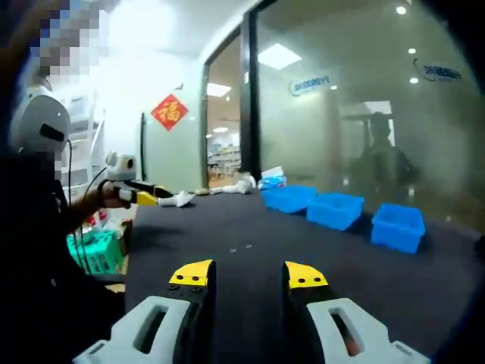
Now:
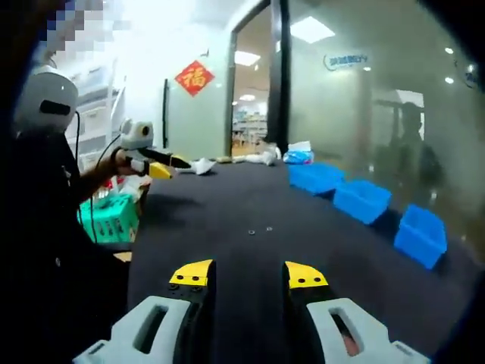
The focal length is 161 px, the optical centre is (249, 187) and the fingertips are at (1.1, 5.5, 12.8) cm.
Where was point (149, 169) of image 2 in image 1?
[137, 197]
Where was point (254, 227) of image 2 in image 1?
[235, 246]
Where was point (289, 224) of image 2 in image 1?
[267, 241]
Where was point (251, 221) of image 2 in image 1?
[233, 241]
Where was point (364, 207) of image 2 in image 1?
[338, 216]
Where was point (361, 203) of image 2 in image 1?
[335, 213]
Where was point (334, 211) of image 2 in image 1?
[309, 224]
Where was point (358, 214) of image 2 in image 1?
[332, 223]
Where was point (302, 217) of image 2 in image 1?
[279, 233]
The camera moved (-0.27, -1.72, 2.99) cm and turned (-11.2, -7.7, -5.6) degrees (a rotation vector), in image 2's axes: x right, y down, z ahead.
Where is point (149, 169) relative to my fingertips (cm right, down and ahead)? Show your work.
Match in image 1: (137, 197)
Lens distortion: too large to triangulate
Estimated depth ≈ 26.3 cm
Right of the camera ≈ -19.2 cm
Down from the camera ≈ -3.4 cm
From the fingertips = (right, down, depth) - fingertips = (-19.2, -3.4, 26.3) - (1.1, 5.5, 12.8) = (-20.3, -8.9, 13.5) cm
Is that point where the fingertips would close? no
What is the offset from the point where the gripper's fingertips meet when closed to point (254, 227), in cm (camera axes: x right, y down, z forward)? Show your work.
Match in image 1: (235, 246)
Lens distortion: too large to triangulate
Estimated depth ≈ 26.7 cm
Right of the camera ≈ 0.7 cm
Down from the camera ≈ 6.8 cm
From the fingertips = (right, down, depth) - fingertips = (0.7, 6.8, 26.7) - (1.1, 5.5, 12.8) = (-0.4, 1.3, 13.9) cm
Is that point where the fingertips would close? no
